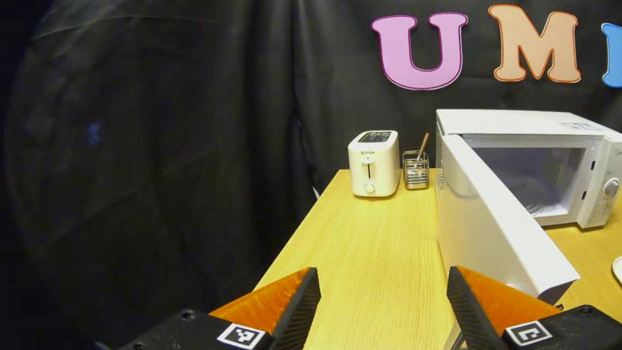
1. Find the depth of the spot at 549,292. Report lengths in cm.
The camera is 7.7 centimeters from the spot at 549,292.
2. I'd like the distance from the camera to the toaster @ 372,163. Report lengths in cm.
Looks like 62.5 centimeters.
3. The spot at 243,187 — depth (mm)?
Somewhere near 689 millimeters.
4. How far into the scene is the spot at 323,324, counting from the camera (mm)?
Its depth is about 322 millimeters.
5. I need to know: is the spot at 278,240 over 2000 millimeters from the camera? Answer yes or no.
No.
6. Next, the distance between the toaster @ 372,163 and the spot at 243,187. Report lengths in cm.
Close to 35.3 centimeters.
